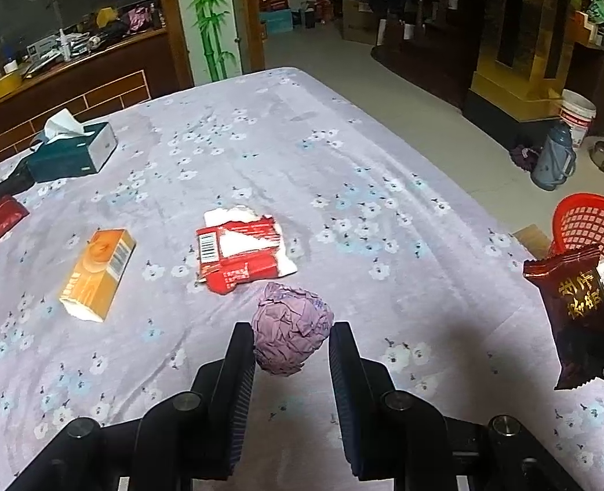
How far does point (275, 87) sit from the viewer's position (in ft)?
2.161

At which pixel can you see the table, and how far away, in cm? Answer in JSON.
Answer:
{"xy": [411, 180], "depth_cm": 41.6}

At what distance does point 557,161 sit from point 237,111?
1639 mm

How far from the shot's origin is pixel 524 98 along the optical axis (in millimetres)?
1592

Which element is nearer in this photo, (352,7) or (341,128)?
(341,128)

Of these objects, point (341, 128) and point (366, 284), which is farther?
point (341, 128)

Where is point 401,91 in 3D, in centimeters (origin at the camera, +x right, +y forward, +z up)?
(74.2, 238.9, 112.8)

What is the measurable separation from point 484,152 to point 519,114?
321 millimetres

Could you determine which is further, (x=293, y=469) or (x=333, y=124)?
(x=333, y=124)

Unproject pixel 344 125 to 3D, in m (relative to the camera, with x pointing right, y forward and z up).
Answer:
(0.065, 0.527, 0.185)

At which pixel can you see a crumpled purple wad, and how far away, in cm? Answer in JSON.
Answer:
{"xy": [291, 335], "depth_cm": 10.9}

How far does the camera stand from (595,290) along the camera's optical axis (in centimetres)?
13.0

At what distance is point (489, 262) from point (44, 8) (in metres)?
1.345

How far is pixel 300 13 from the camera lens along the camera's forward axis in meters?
3.791

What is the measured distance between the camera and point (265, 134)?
527mm

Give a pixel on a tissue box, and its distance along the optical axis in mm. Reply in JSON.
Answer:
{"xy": [74, 151], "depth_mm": 459}

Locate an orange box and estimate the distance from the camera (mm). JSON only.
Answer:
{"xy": [97, 273], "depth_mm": 319}

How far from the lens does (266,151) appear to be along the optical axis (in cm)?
49.3

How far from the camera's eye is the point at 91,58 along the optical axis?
2.663 feet

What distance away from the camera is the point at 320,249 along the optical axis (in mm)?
356

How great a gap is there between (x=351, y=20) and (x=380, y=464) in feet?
13.011
